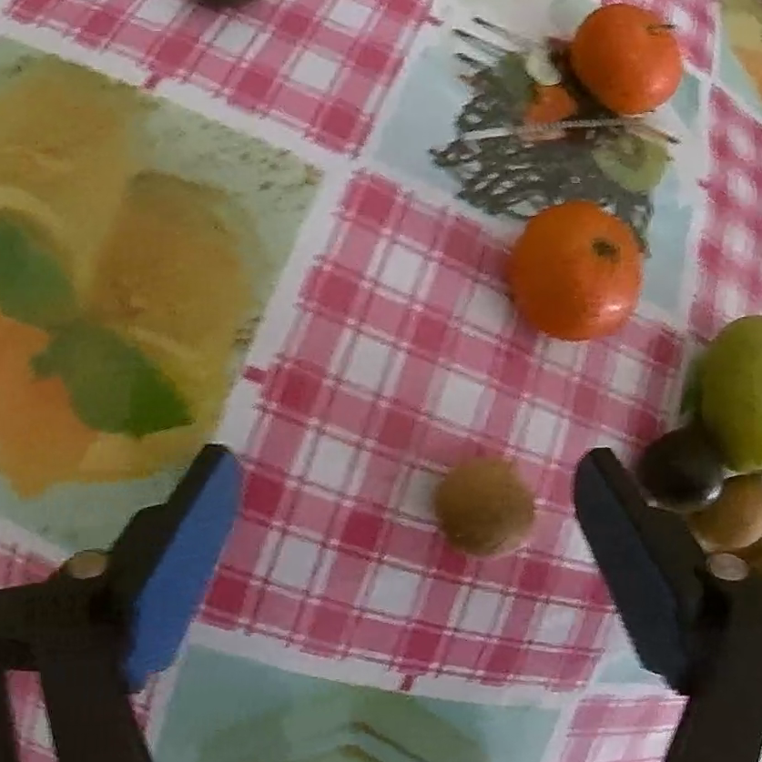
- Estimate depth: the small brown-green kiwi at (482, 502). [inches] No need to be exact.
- approx. 5 inches
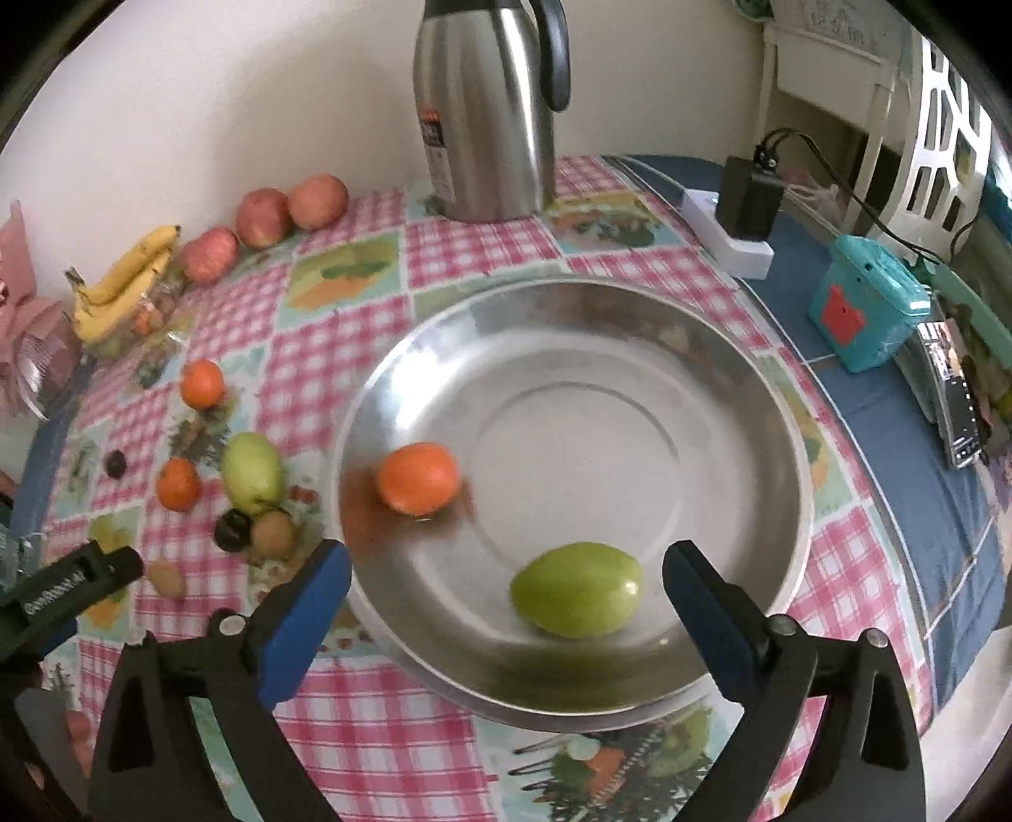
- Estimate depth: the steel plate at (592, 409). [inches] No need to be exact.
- approx. 8 inches
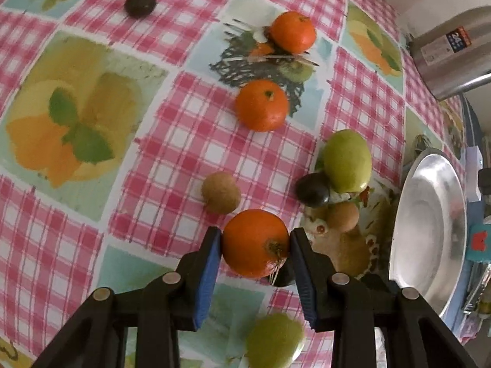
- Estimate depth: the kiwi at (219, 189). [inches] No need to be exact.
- approx. 5 inches
